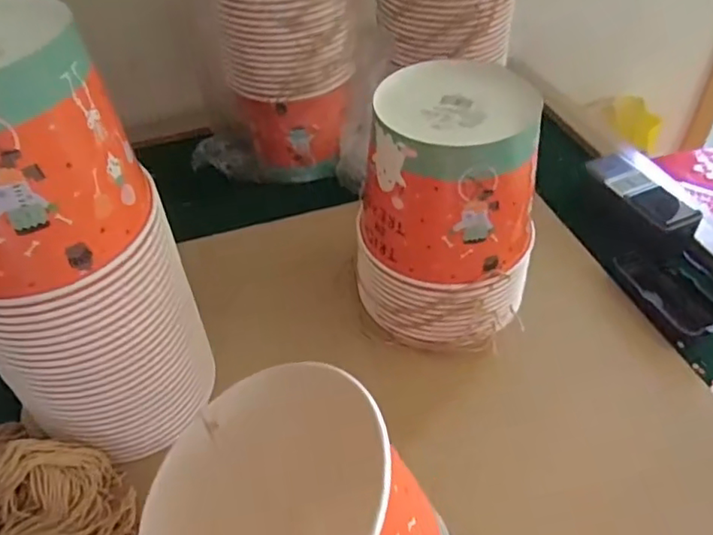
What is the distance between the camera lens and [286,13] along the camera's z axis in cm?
61.1

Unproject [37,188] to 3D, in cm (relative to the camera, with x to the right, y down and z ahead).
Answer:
(-17.7, -4.4, 31.7)

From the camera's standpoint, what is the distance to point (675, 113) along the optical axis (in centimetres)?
135.6

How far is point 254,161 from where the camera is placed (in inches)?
30.09

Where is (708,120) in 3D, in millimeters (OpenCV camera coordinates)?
(764, -321, 1348)

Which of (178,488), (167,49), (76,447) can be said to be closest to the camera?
(178,488)

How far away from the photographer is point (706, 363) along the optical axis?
57.1cm

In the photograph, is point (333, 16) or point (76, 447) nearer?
point (76, 447)

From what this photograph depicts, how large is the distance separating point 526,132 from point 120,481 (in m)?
0.425

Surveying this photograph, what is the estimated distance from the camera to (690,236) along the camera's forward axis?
64.4 cm

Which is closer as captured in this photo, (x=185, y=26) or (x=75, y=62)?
(x=75, y=62)

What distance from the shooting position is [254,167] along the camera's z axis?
30.22 inches

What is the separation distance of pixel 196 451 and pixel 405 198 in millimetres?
246

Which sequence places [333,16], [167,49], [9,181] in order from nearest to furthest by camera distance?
[9,181], [333,16], [167,49]

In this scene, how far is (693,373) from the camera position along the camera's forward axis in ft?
1.774

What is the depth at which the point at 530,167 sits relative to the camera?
0.478 meters

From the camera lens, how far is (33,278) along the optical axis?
0.344 m

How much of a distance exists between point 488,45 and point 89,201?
0.533 meters

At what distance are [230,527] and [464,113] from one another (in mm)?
347

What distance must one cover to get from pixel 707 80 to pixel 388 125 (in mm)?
1137

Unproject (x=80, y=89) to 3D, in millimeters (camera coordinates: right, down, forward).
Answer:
(-157, -101, 326)

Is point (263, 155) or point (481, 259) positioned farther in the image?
point (263, 155)

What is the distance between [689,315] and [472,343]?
223 millimetres
